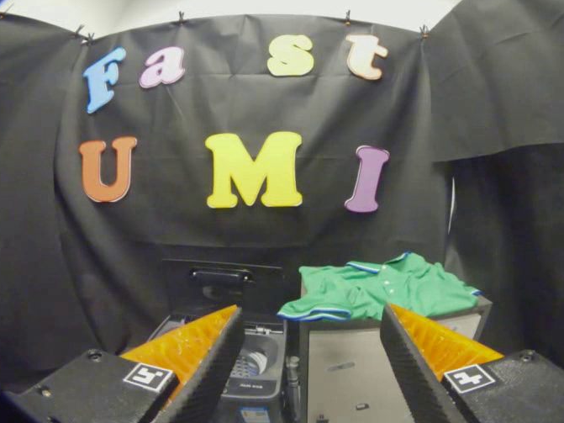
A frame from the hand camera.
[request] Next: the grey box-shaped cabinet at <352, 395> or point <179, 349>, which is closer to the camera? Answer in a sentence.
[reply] The grey box-shaped cabinet at <352, 395> and point <179, 349> differ in depth, and the closer of them is point <179, 349>.
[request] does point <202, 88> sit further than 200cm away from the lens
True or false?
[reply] false
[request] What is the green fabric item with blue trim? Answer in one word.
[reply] Shirt
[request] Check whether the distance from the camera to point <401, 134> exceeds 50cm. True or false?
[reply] true
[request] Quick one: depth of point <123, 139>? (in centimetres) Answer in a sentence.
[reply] Relative to the camera, point <123, 139> sits at a depth of 96.1cm.
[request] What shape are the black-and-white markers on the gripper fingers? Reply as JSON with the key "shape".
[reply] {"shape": "square"}
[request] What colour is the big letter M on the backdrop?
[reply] The letter M is yellow.
